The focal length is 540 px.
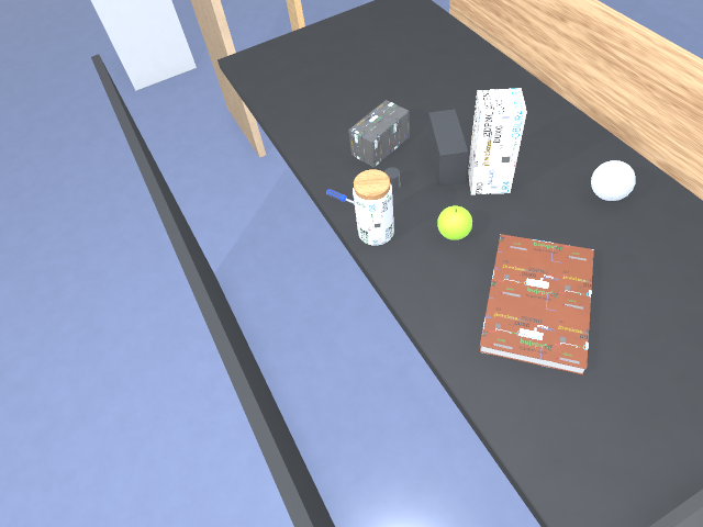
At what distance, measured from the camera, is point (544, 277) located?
0.908m

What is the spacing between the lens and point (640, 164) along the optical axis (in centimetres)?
106.6

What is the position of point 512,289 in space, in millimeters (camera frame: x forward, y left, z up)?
(900, -270, -43)

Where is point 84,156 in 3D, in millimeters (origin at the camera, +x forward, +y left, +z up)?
(2536, 1264, 506)

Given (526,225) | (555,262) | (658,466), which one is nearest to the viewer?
(658,466)

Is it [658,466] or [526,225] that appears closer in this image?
[658,466]

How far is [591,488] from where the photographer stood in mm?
728

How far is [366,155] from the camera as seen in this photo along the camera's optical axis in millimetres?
1120

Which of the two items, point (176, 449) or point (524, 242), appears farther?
point (176, 449)

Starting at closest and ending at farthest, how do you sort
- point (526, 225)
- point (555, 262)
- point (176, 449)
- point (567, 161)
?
point (555, 262), point (526, 225), point (567, 161), point (176, 449)

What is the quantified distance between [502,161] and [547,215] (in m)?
0.136

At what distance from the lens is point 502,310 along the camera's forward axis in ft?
2.882

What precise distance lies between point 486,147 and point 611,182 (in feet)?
0.773

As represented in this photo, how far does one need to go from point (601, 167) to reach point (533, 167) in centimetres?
13.8

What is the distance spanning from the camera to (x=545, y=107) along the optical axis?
1.193m

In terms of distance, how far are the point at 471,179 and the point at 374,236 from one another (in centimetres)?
23.2

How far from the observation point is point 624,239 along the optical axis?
0.963m

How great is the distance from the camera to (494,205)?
103.9 cm

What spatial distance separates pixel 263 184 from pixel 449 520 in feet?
4.883

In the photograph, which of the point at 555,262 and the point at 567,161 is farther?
the point at 567,161

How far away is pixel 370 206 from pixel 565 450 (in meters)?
0.478

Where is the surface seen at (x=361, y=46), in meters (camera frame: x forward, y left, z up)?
(1.401, -0.027, 0.566)

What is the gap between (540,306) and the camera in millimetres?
875
